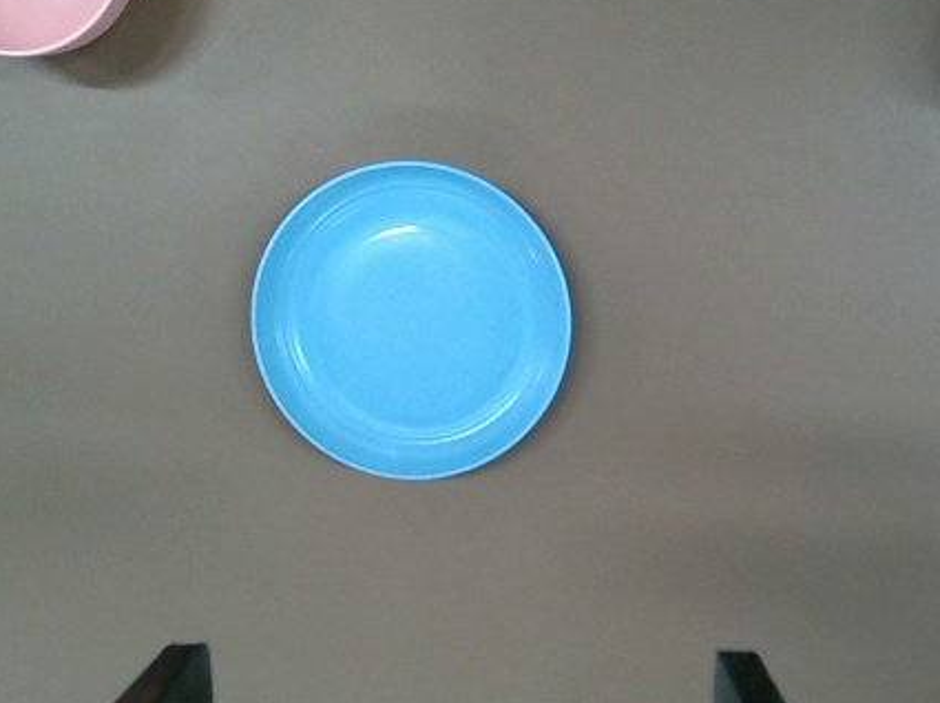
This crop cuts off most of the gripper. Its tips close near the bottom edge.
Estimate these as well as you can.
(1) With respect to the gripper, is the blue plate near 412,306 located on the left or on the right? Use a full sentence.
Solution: With the gripper as reference, the blue plate near 412,306 sits to the left.
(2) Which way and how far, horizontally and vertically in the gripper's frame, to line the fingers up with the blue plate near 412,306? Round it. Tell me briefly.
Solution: You'd move 6 centimeters left and 5 centimeters up.
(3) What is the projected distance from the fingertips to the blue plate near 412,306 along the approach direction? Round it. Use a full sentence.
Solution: The along-axis distance from the fingertips to the blue plate near 412,306 works out to 39 centimeters.
